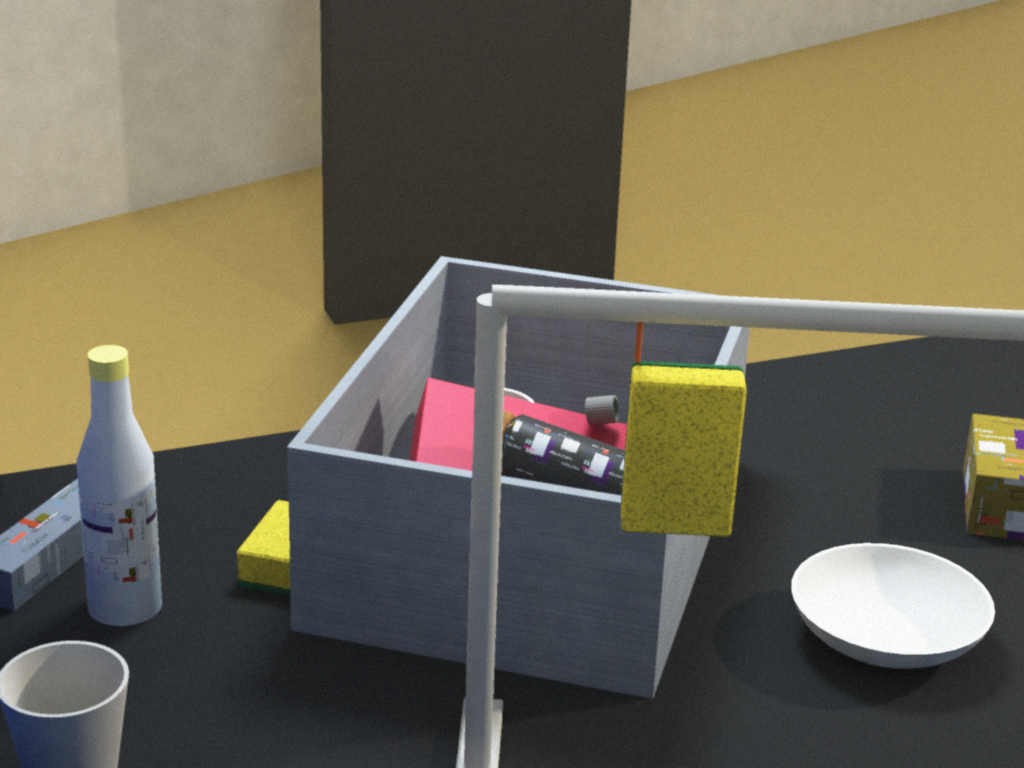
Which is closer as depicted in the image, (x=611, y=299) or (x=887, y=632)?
(x=611, y=299)

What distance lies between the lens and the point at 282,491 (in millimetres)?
1734

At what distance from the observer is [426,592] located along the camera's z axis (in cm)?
148.3

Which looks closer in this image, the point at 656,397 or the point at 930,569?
the point at 656,397

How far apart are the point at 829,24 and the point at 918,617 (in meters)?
4.351

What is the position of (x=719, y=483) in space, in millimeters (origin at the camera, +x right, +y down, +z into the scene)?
(134, 64, 1223)

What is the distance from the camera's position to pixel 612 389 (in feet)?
5.925

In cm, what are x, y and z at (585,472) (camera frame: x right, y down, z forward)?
(5.9, 7.1, 151.0)

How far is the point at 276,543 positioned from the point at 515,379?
345 millimetres

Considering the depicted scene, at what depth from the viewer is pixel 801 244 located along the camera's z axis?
4267 mm

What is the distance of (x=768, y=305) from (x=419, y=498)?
0.371m

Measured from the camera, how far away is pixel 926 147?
4887 millimetres

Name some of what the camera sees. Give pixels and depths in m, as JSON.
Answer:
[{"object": "cap", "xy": [602, 410], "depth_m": 1.625}, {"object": "sponge", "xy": [682, 448], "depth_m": 1.213}]

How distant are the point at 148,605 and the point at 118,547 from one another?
0.065m

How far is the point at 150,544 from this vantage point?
4.977ft

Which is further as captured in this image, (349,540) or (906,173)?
(906,173)

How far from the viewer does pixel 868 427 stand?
188.7 centimetres

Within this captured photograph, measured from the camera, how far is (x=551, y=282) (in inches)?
69.86
